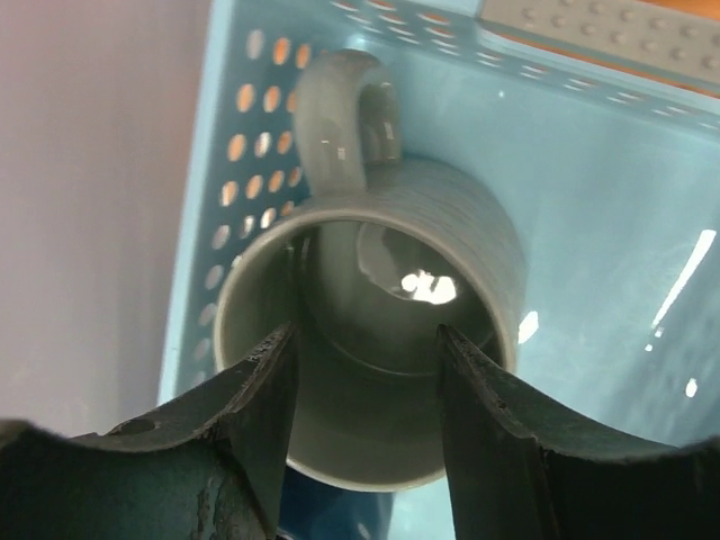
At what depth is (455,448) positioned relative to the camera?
107 millimetres

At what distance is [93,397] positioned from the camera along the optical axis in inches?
8.46

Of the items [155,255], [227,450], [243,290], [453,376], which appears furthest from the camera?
[155,255]

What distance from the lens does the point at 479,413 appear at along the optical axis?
8.6cm

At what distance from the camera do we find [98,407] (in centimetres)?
21.8

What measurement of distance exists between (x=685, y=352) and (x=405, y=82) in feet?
0.509

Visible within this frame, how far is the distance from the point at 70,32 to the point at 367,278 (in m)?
0.139

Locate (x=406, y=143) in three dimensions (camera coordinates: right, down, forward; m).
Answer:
(0.019, -0.051, 0.196)

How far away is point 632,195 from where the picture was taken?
0.178 meters

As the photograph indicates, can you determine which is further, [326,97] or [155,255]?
[155,255]

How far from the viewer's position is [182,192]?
0.815ft

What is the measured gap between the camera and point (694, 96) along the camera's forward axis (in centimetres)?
12.2

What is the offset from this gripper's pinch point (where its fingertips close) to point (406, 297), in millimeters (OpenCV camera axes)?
(17, -7, 52)

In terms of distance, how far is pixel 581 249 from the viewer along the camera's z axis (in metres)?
0.190

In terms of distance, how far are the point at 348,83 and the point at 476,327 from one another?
11.3 centimetres

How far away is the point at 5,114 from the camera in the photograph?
15.6 centimetres

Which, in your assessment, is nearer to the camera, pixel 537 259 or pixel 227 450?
pixel 227 450

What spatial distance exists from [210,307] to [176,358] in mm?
20

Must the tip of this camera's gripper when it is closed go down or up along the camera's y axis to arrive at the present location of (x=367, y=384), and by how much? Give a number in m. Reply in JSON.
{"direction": "down", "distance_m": 0.027}

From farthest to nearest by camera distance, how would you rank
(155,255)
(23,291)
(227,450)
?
1. (155,255)
2. (23,291)
3. (227,450)

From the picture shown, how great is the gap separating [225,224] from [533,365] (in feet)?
0.467

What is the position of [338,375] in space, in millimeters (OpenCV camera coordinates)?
(-9, 41, 191)

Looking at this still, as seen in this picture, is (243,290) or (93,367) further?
(93,367)

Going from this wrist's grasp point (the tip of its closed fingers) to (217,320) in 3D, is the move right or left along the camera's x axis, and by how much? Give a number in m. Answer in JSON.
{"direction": "left", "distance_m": 0.044}

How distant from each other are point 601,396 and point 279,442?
0.519 feet

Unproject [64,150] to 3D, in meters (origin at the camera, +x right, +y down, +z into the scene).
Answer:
(-0.108, -0.044, 0.179)

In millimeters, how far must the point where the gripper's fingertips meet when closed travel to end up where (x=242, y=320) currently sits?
39
